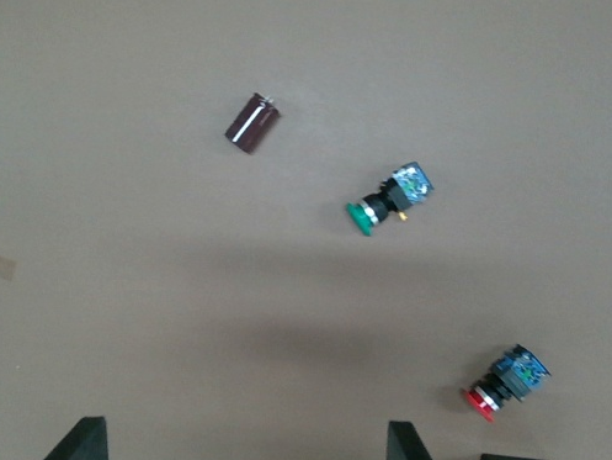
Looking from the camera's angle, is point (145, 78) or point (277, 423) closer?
point (145, 78)

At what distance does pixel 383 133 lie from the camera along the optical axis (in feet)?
1.577

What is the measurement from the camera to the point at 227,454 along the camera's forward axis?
20.47 inches

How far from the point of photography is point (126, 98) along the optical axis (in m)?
0.486

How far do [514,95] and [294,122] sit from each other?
8.36 inches

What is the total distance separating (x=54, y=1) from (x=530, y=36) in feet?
1.535

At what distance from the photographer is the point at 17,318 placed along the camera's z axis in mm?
513

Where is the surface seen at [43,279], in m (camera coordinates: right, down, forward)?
(-0.289, 0.054, 0.507)

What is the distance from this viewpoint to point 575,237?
1.590 ft

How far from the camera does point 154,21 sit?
18.81 inches

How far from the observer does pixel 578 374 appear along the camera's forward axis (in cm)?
49.8

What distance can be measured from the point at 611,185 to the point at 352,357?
30.6 cm

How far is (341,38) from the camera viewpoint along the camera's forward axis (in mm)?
473

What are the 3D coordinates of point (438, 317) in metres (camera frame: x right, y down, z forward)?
(0.137, 0.091, 0.497)

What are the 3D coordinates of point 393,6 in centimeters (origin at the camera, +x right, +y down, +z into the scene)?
(8.3, -21.2, 46.9)

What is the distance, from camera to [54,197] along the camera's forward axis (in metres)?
0.498

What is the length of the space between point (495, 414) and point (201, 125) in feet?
1.419

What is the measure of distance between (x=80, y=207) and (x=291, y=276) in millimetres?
236

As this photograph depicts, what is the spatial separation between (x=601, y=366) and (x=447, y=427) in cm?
16.9

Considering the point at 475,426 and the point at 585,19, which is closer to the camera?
the point at 585,19
